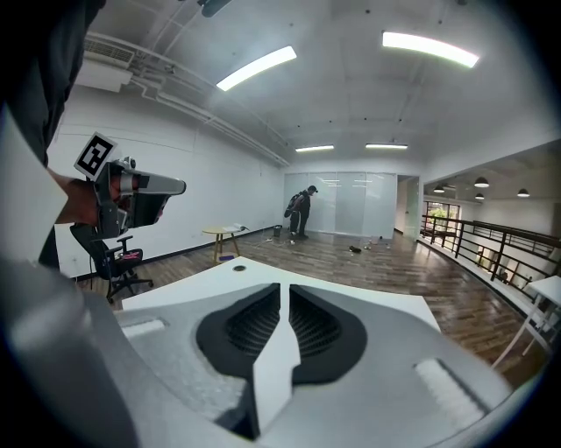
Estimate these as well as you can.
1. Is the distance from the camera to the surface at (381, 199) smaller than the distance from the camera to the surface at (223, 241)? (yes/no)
no
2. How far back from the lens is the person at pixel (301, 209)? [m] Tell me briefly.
About 3.78 metres from the camera.
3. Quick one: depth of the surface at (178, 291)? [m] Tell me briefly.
The depth is 0.34 metres.
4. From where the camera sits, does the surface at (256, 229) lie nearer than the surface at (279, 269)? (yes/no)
no
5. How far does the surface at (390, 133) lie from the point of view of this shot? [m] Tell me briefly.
Its depth is about 2.85 metres.
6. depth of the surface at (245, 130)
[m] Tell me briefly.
Roughly 3.10 metres.
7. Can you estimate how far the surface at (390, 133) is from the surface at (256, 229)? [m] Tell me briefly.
About 5.08 metres.
